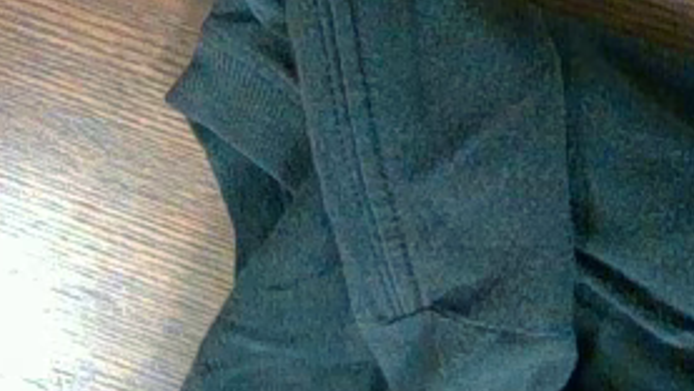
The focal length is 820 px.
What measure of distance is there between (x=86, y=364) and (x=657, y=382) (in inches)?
6.21

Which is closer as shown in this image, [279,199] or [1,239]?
[279,199]

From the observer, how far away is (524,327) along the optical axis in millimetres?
167

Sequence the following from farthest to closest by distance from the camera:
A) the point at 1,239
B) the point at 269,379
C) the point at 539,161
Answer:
the point at 1,239 → the point at 269,379 → the point at 539,161

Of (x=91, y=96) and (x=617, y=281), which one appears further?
(x=91, y=96)

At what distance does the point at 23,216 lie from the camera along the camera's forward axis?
0.230m

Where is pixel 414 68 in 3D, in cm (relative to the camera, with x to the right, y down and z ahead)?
(1.4, -2.5, 16.5)

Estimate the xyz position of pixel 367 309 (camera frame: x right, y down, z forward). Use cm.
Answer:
(0.5, 2.5, 17.4)

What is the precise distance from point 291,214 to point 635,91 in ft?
0.264

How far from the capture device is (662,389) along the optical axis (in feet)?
0.577

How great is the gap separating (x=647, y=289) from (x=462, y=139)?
5.2 centimetres

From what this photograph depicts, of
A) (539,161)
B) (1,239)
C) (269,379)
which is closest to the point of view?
(539,161)

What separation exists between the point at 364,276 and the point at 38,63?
4.08 inches

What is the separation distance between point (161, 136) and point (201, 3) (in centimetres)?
3.5

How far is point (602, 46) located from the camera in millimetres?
177

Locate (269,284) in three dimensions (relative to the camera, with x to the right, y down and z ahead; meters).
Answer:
(-0.017, 0.021, 0.189)

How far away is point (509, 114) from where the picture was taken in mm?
164

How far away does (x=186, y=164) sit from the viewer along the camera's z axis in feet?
0.707

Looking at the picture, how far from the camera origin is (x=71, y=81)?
0.707ft

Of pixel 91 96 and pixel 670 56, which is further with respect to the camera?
pixel 91 96

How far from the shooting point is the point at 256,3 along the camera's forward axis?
17.7cm

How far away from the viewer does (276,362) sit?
0.193 meters
